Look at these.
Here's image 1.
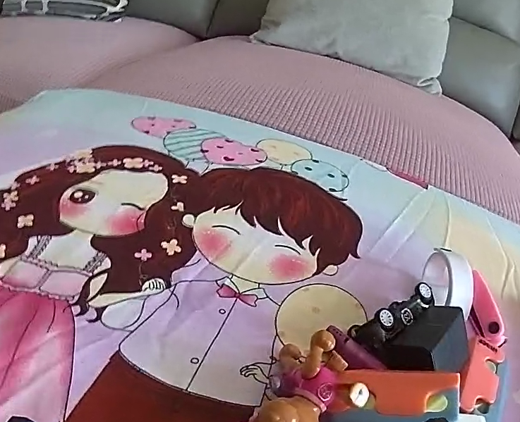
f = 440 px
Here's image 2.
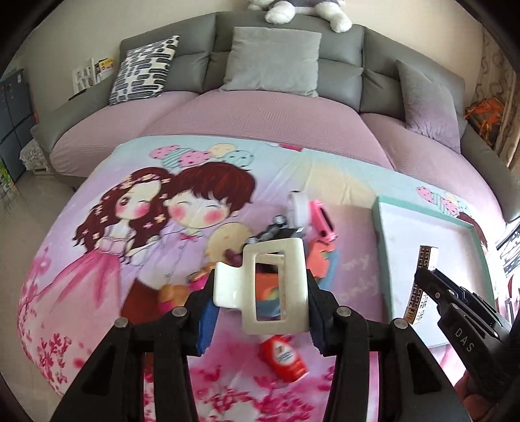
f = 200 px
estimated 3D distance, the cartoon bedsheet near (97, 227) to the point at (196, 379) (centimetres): 26.9
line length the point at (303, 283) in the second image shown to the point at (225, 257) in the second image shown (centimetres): 15.6
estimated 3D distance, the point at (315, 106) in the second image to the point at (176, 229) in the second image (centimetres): 62.6
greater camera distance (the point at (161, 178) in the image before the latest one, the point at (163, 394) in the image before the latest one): point at (161, 178) in the image before the latest one
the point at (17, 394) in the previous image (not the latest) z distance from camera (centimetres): 17.5
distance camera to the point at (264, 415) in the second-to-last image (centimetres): 16.5
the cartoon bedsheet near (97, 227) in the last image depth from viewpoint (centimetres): 24.6
